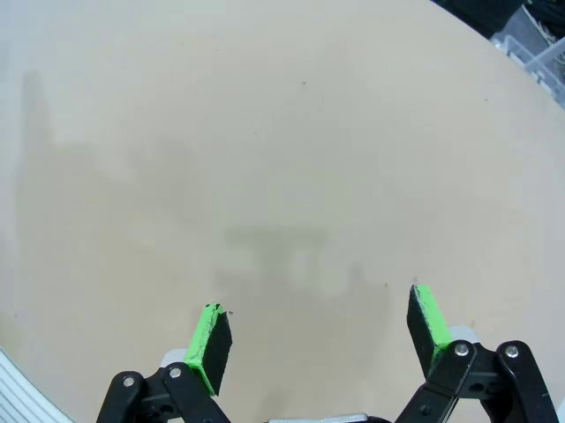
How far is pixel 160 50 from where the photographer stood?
0.873ft

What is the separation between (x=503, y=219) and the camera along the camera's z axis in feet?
0.854

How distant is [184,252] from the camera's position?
0.243 m

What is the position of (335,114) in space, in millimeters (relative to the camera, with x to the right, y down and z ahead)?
(44, -90, 264)

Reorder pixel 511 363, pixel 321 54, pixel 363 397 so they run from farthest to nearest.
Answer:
pixel 321 54
pixel 363 397
pixel 511 363

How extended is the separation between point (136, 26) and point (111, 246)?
22.7 centimetres

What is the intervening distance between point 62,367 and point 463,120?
450 mm

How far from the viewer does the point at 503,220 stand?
260mm

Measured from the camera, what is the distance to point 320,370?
9.26 inches

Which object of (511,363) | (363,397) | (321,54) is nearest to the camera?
(511,363)

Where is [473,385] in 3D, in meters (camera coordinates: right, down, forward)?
(0.058, 0.051, 0.076)

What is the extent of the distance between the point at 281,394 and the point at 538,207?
31.5 centimetres

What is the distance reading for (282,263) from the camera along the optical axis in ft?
0.805

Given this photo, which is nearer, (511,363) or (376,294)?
(511,363)

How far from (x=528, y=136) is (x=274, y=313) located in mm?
328

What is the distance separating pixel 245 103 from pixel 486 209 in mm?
241

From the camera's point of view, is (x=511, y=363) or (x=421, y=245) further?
(x=421, y=245)

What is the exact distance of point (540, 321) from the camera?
0.249 meters

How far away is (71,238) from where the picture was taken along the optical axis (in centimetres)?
23.9

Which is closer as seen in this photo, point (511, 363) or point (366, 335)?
point (511, 363)

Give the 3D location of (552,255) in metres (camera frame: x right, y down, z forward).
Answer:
(0.293, 0.040, 0.259)

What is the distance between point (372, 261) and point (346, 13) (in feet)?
0.818

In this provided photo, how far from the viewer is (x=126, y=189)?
0.811 ft
